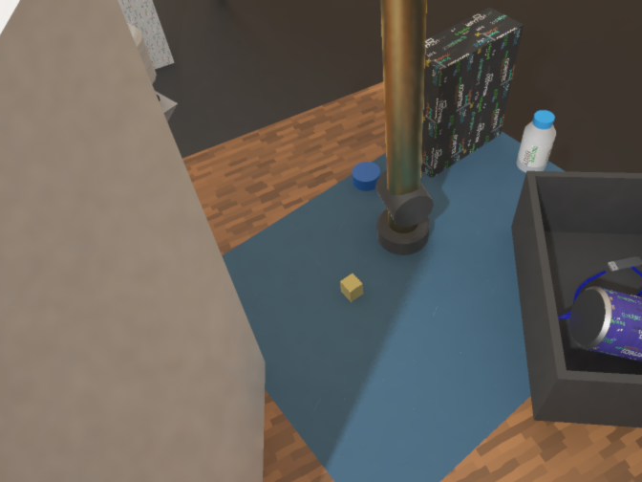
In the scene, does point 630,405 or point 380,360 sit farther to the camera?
point 380,360

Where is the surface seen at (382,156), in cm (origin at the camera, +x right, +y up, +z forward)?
(10.7, 14.7, 94.8)

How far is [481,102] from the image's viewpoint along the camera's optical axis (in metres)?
0.852

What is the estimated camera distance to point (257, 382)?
2.175 ft

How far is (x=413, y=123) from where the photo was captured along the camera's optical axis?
63.6 centimetres

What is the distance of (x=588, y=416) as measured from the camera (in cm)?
61.9

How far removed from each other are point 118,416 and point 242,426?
0.293m

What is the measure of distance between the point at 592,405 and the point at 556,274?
0.219m

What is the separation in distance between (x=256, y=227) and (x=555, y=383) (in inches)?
19.67

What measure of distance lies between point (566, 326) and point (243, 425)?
1.436 feet

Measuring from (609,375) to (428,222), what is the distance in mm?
335

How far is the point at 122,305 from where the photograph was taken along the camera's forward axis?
0.992 feet

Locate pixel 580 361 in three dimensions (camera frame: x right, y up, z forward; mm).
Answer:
(329, -152, 682)

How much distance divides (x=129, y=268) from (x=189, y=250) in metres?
0.120

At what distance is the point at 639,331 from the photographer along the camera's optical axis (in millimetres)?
595

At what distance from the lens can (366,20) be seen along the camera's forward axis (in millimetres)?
2443

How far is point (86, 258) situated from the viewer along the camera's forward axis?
26.6 centimetres

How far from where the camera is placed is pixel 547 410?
0.619 meters

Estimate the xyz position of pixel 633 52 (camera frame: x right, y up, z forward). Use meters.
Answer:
(1.245, 0.752, 2.129)

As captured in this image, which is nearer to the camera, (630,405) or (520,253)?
(630,405)
